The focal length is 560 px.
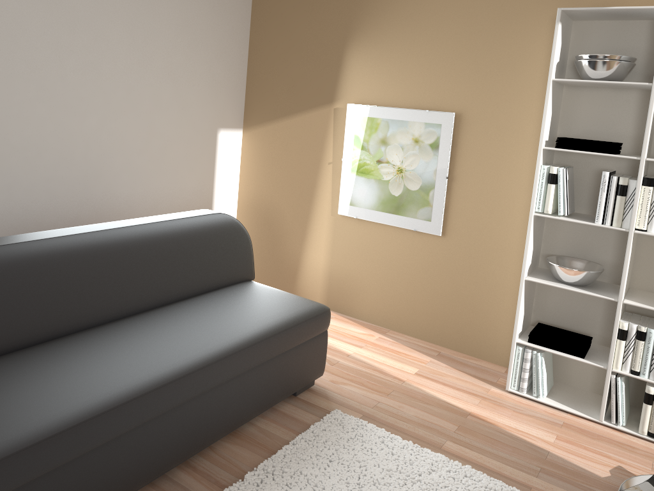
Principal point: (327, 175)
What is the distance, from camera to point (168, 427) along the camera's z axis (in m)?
2.16

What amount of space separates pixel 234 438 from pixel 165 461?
0.43 metres

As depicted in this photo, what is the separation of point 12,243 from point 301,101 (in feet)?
7.96

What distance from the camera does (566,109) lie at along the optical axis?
327 cm

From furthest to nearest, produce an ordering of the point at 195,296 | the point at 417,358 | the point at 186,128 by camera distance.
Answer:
the point at 186,128, the point at 417,358, the point at 195,296

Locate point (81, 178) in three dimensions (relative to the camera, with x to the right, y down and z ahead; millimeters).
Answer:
(-1529, 13, 3500)

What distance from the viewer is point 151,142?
3905mm

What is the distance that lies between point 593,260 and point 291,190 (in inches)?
86.4

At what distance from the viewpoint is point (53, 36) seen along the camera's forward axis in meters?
3.23

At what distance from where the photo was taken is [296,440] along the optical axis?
253 centimetres

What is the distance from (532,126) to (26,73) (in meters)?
2.94

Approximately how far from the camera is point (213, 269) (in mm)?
3093

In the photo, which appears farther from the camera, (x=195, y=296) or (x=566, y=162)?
(x=566, y=162)

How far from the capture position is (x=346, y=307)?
4194 millimetres

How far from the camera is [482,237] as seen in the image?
141 inches

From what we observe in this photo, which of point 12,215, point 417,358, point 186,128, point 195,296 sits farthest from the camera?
point 186,128

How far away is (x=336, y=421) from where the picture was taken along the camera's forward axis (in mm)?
2702

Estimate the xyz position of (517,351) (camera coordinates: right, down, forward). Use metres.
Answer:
(1.08, 1.00, 3.19)

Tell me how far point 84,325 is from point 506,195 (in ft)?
8.09

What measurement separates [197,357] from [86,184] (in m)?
1.74

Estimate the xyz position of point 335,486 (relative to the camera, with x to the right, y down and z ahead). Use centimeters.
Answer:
(3, 124, 224)

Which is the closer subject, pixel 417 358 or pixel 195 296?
pixel 195 296

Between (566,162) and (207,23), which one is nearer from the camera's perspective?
(566,162)
